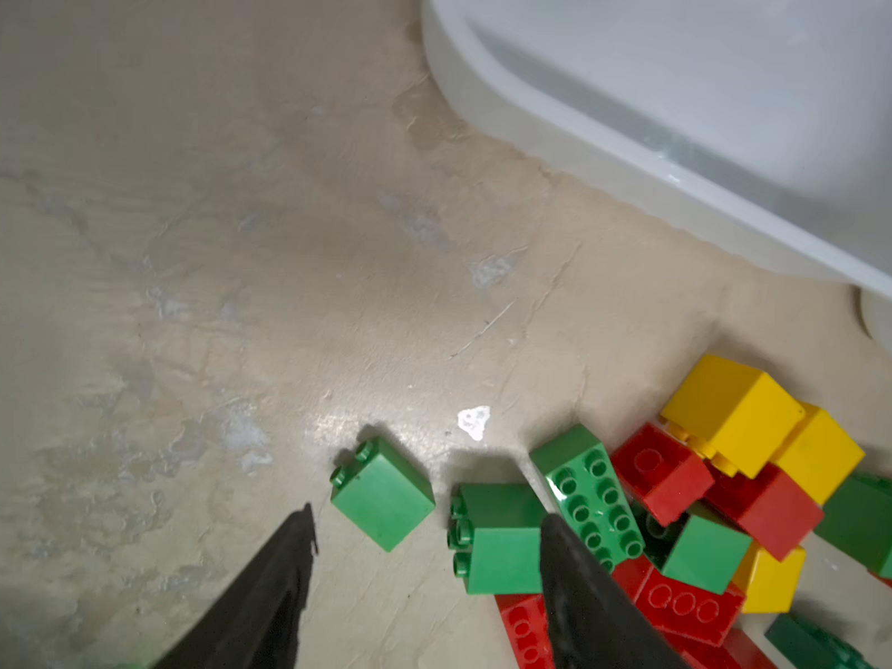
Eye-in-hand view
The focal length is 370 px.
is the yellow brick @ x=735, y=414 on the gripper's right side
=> yes
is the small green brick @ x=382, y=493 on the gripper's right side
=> no
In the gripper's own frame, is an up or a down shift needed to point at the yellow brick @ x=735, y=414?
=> In the tool frame, the vertical direction toward the yellow brick @ x=735, y=414 is down.
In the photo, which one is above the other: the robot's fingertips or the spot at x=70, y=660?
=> In the photo, the robot's fingertips are above the spot at x=70, y=660.
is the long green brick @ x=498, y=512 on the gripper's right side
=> yes
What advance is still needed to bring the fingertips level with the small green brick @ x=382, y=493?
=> The small green brick @ x=382, y=493: 60 mm.
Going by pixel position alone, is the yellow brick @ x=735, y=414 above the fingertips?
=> Yes.
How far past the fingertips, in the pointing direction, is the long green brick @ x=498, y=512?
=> Estimated 58 mm.
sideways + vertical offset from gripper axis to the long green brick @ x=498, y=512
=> The sideways and vertical offset from the gripper's axis to the long green brick @ x=498, y=512 is 34 mm to the right and 65 mm down.
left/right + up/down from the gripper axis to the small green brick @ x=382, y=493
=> Shift 19 mm to the left and 55 mm down.
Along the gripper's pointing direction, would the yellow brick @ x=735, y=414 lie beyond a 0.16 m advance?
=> no
